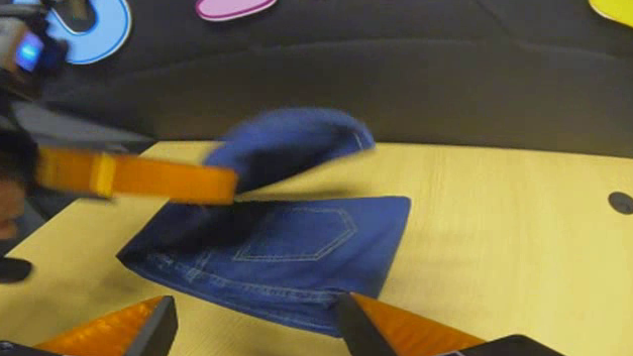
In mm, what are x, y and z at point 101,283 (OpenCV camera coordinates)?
(-298, 175, 361)

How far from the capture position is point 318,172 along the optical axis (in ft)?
1.636

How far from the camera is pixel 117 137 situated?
702mm

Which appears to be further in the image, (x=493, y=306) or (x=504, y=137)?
(x=504, y=137)

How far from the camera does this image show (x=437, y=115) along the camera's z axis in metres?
0.427

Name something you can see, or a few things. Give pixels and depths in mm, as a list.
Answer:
- wooden table (513, 245): 316 mm
- dark blue jeans (290, 254): 353 mm

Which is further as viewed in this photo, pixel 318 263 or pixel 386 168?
pixel 386 168

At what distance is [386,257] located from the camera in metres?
0.323

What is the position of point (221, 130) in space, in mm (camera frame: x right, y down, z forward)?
(-177, -103, 586)

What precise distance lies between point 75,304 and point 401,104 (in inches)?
22.20

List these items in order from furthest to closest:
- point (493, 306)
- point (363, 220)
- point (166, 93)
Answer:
point (166, 93) > point (363, 220) > point (493, 306)

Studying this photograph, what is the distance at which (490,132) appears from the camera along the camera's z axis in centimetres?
42.3

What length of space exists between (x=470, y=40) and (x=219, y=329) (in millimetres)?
463

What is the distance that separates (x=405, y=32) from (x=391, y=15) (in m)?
0.029

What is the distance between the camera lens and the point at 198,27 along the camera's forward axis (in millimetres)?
402

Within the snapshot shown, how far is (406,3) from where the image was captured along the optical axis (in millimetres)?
312

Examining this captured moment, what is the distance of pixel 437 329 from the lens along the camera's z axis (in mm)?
109

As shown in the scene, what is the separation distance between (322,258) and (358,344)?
0.218 meters
